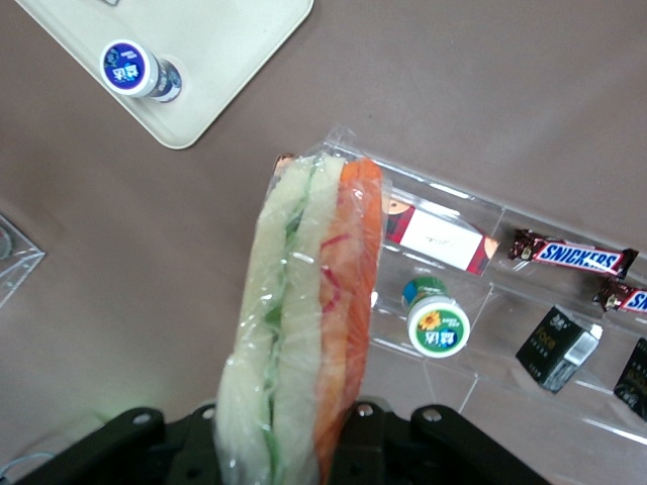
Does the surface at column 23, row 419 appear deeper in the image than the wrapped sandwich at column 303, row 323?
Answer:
yes
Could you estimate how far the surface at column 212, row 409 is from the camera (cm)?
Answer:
About 11.1 cm from the camera.
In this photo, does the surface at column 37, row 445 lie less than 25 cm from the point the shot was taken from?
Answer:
no
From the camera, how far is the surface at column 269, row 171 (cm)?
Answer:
Maybe 49.8 cm.
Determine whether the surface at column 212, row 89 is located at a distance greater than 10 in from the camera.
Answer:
yes
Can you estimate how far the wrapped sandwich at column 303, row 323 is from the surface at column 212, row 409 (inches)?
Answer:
Roughly 1.4 in in a straight line.
